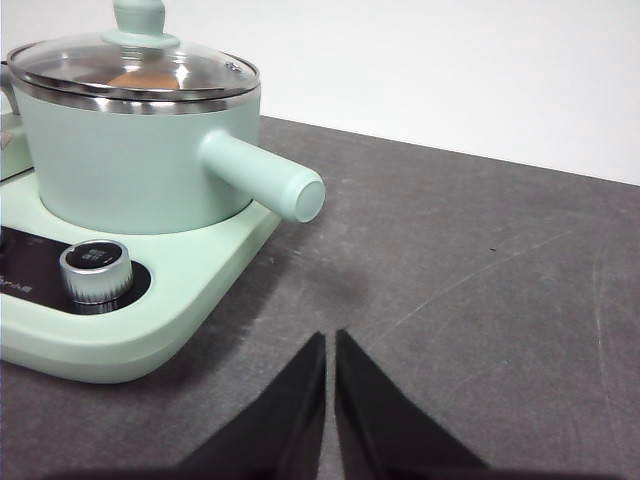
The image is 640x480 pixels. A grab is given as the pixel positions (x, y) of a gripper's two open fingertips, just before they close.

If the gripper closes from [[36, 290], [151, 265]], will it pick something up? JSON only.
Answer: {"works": true}

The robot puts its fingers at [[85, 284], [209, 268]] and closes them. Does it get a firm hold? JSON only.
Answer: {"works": false, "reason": "finger_hits_object"}

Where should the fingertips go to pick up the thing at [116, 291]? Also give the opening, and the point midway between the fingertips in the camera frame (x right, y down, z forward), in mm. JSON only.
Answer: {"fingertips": [[38, 288], [152, 270]], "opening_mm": 55, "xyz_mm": [-124, 22, 244]}

